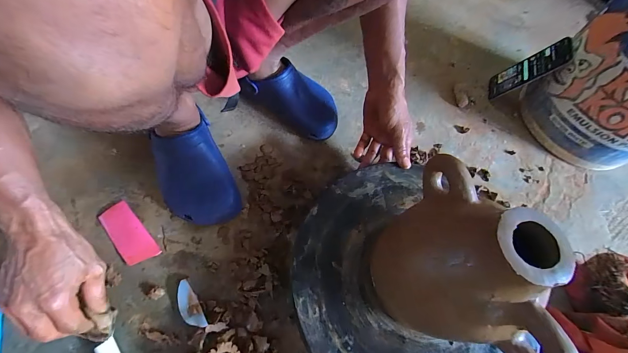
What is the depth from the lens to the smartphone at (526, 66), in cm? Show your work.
Opposite edges: (488, 92), (572, 47)
Actual size parallel to the image plane: about 21.1 cm
Apparent size = sqrt((572 - 488)^2 + (92 - 47)^2) = 95 px
Focal length: about 280 px
Depth = focal length * actual size / apparent size = 280 * 21.1 / 95 = 62.2 cm
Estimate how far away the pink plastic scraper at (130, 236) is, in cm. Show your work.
Opposite edges: (108, 207), (146, 259)
Actual size parallel to the image plane: about 10.2 cm
Apparent size = sqrt((146 - 108)^2 + (259 - 207)^2) = 64 px
Depth = focal length * actual size / apparent size = 280 * 10.2 / 64 = 44.6 cm
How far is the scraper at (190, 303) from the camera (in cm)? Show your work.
Opposite edges: (181, 279), (201, 328)
Actual size parallel to the image plane: about 7.5 cm
Apparent size = sqrt((201 - 181)^2 + (328 - 279)^2) = 53 px
Depth = focal length * actual size / apparent size = 280 * 7.5 / 53 = 39.6 cm
